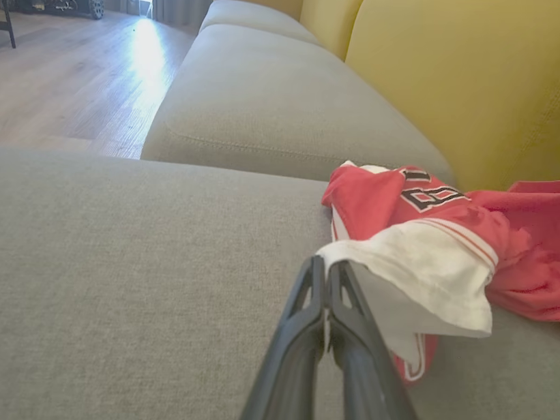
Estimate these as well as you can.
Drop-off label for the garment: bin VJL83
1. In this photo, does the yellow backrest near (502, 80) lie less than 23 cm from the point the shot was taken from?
no
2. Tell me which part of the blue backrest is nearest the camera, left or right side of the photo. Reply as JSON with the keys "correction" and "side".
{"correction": "The backrest is yellow, not blue.", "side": "right"}
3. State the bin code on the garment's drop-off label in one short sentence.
The garment's drop-off bin is VJL83.
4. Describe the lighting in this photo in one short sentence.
The scene is brightly lit, with light reflecting off the floor in the background.
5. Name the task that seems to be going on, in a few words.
Picking up clothing from a sofa
